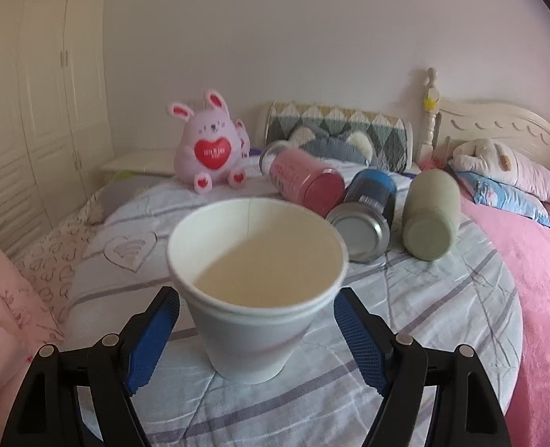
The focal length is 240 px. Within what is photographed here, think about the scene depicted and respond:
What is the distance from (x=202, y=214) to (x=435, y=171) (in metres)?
0.29

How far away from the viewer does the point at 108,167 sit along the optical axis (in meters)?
1.34

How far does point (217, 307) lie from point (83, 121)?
2.12 metres

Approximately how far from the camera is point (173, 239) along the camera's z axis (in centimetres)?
9.3

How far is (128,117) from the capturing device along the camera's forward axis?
1.54m

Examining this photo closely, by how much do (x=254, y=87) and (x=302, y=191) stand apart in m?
1.21

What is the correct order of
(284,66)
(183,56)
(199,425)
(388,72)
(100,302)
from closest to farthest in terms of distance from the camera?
1. (199,425)
2. (100,302)
3. (388,72)
4. (284,66)
5. (183,56)

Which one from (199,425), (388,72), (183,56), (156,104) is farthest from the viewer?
(156,104)

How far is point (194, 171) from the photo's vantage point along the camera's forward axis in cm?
35.7

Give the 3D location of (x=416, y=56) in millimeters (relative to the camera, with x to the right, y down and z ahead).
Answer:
(746, -847, 873)

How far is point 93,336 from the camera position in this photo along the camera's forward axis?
0.13 meters

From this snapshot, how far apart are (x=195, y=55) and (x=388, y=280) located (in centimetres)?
158.8

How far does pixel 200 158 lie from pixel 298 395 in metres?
0.33

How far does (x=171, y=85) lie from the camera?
1337 millimetres

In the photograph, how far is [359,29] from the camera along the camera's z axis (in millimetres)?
899

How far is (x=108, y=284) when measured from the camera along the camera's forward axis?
0.18 metres

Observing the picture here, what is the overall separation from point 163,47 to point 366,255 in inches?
69.19

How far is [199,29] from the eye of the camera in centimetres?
109.4

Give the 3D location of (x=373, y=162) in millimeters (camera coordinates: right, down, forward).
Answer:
(424, -259, 964)

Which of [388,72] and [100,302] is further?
[388,72]

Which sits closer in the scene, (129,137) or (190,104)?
(190,104)

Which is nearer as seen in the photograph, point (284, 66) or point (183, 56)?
point (284, 66)

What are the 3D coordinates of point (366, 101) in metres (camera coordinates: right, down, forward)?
(0.487, -0.627, 1.094)
